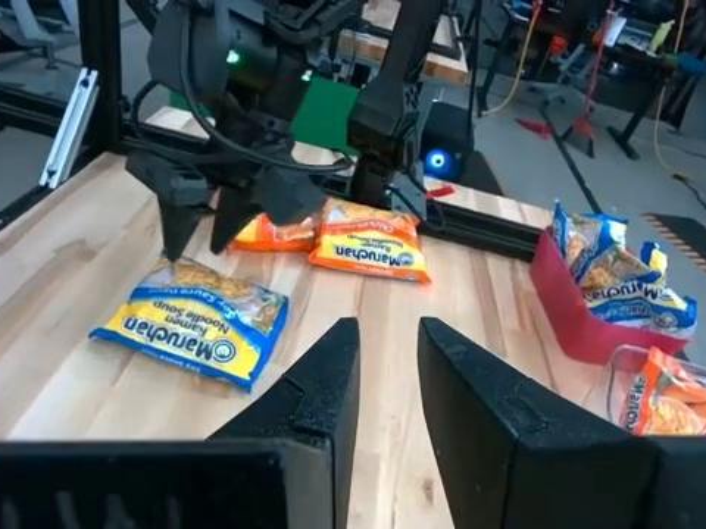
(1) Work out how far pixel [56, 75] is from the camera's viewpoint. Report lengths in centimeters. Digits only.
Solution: 229.6
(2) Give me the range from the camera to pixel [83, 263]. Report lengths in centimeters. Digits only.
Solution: 46.8
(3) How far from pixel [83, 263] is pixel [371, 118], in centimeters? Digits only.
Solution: 35.2
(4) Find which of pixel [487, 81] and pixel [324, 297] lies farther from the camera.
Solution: pixel [487, 81]
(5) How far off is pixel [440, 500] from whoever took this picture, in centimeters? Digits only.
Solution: 36.6
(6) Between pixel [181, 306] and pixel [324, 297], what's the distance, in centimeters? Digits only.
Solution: 15.5
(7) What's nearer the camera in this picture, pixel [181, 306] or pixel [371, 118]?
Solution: pixel [181, 306]
